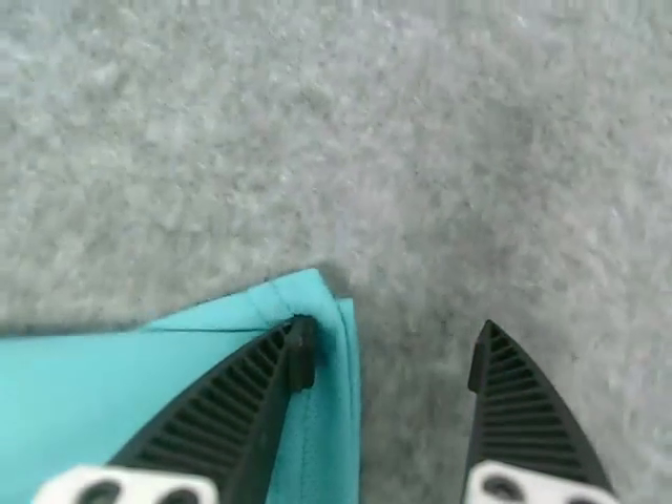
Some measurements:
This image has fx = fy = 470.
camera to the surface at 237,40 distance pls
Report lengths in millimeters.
Estimated at 149 millimeters.
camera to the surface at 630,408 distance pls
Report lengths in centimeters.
I'd estimate 15.0 centimeters.
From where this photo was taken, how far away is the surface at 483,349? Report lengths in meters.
Its depth is about 0.115 meters.
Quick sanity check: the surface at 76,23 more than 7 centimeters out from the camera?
yes
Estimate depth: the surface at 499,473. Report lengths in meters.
Roughly 0.077 meters from the viewpoint.
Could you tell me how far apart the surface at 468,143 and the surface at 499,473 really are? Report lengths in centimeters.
That's roughly 10.9 centimeters.
